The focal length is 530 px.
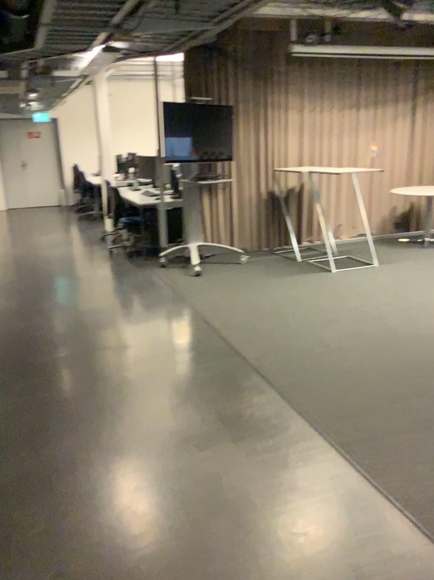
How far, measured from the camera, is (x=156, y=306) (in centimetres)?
496

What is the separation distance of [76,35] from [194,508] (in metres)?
2.56

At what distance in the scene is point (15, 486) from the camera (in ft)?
8.10

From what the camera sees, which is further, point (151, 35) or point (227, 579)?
point (151, 35)

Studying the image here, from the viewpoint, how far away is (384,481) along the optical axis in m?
2.40

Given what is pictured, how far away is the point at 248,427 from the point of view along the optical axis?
9.53ft

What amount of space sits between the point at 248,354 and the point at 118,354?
944 mm

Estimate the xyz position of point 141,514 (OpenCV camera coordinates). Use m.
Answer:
(-0.32, 0.94, 2.26)

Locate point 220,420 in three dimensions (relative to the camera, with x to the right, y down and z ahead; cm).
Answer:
(2, 73, 299)

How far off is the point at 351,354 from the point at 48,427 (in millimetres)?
2083

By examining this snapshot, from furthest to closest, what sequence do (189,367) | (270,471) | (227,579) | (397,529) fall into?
(189,367) → (270,471) → (397,529) → (227,579)

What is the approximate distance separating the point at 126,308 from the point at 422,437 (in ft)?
9.65

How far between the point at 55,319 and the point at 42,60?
6.87 feet

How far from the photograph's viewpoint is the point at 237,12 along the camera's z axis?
2843 millimetres

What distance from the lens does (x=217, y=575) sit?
193 centimetres

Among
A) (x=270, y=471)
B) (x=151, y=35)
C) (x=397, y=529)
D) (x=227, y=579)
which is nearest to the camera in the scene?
(x=227, y=579)

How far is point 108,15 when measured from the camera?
2.60 m

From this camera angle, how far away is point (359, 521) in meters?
2.15

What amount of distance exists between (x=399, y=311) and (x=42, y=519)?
338 centimetres

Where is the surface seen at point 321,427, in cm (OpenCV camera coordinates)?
(56, 74, 287)

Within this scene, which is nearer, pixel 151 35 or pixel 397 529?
pixel 397 529

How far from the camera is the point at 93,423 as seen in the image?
2994 millimetres

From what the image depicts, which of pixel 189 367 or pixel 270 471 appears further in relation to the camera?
pixel 189 367
